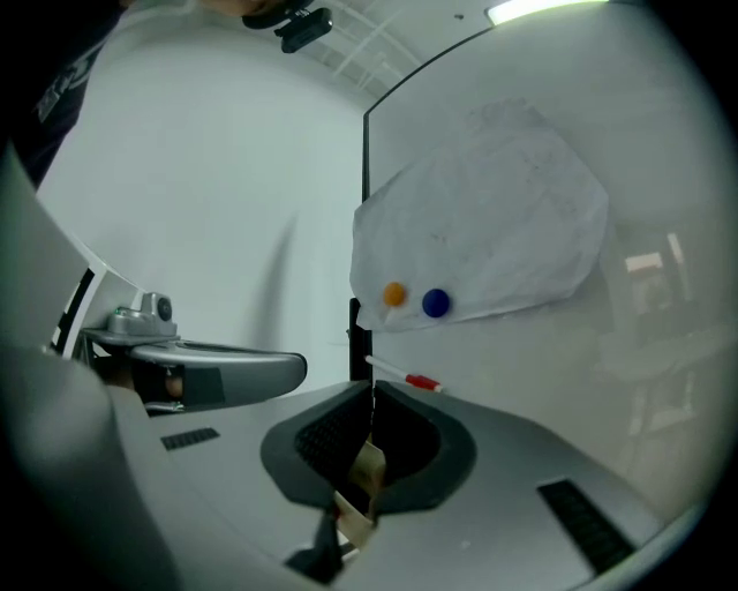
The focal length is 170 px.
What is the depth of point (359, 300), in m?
0.255
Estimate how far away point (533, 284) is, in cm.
10.1
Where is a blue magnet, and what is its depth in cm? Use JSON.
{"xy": [436, 303], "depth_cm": 16.4}
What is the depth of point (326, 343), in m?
0.541
